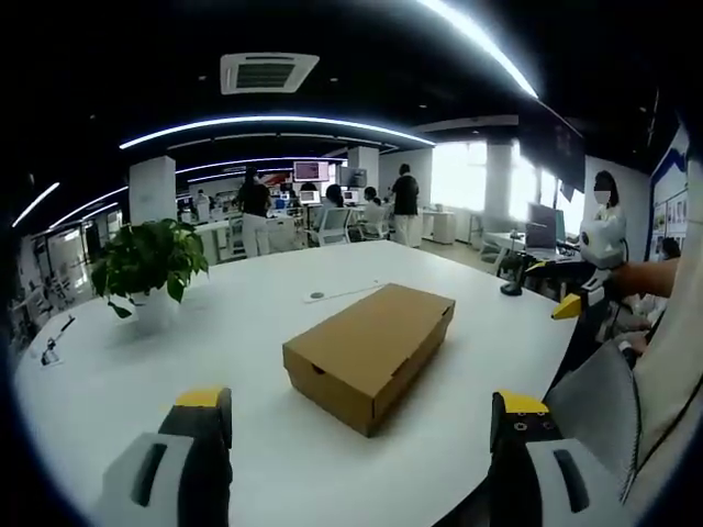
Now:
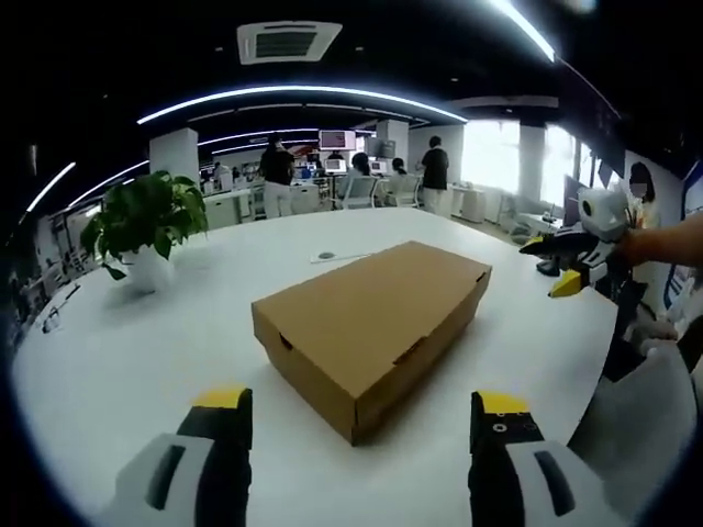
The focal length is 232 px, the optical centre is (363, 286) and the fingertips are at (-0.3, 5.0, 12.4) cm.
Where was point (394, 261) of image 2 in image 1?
[381, 304]
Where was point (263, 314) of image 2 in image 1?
[294, 352]
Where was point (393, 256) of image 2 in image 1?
[380, 299]
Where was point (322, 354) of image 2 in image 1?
[346, 374]
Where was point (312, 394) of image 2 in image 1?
[335, 404]
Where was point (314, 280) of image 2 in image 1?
[323, 324]
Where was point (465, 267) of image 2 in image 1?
[435, 303]
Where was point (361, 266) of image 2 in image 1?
[356, 310]
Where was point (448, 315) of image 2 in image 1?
[423, 342]
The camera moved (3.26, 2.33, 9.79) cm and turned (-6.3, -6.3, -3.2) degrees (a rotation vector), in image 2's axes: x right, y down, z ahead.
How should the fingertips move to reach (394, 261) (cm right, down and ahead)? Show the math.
Match in image 1: (381, 304)
Lens distortion: small
Corrected for the turn = (381, 304) rotated by (6.3, 6.3, 3.2) degrees = (407, 280)
Disparity in y = 280 − 261 = 19 px
Pixels from centre = 280 − 286 = -6 px
Depth = (focal length × move down − pixels from centre × move ahead) / disparity = (232 × 2.33 − (-6) × 9.79) / 19 = (540.56 − (-58.74)) / 19 = 599.3 / 19 = 31.5 cm
Right of the camera ≈ 4.4 cm
Down from the camera ≈ -3.4 cm
Offset = (right, down, depth) − fingertips = (4.4, -3.4, 31.5) − (-0.3, 5.0, 12.4) = (4.7, -8.4, 19.1) cm
Is that point where the fingertips would close? no
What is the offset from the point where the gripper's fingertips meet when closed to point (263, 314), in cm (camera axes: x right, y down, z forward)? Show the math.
Match in image 1: (294, 352)
Lens distortion: small
Corrected for the turn = (294, 352) rotated by (6.3, 6.3, 3.2) degrees = (320, 321)
Disparity in x = 320 − 263 = 57 px
Pixels from centre = 320 − 363 = -43 px
Depth = (focal length × move right − pixels from centre × move ahead) / disparity = (232 × 3.26 − (-43) × 9.79) / 57 = (756.32 − (-420.97)) / 57 = 1177.29 / 57 = 20.7 cm
Right of the camera ≈ -9.6 cm
Down from the camera ≈ 2.7 cm
Offset = (right, down, depth) − fingertips = (-9.6, 2.7, 20.7) − (-0.3, 5.0, 12.4) = (-9.3, -2.3, 8.3) cm
Is that point where the fingertips would close? no
